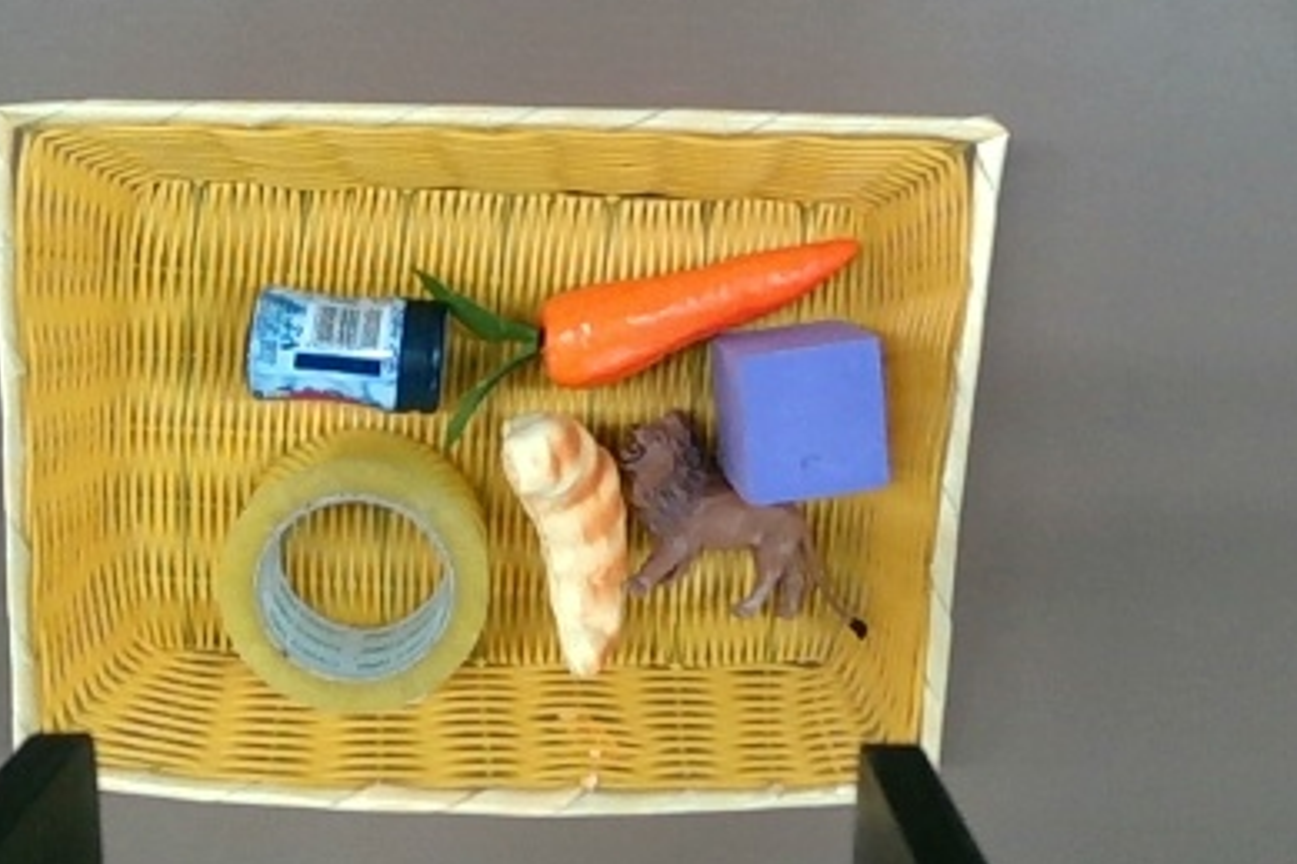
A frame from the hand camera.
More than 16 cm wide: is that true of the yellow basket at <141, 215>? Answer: yes
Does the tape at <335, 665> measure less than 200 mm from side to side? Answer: yes
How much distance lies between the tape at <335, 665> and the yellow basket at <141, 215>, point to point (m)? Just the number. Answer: 0.205
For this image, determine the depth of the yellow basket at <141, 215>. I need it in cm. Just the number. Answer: 54.0
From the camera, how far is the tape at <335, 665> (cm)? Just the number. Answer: 54.0
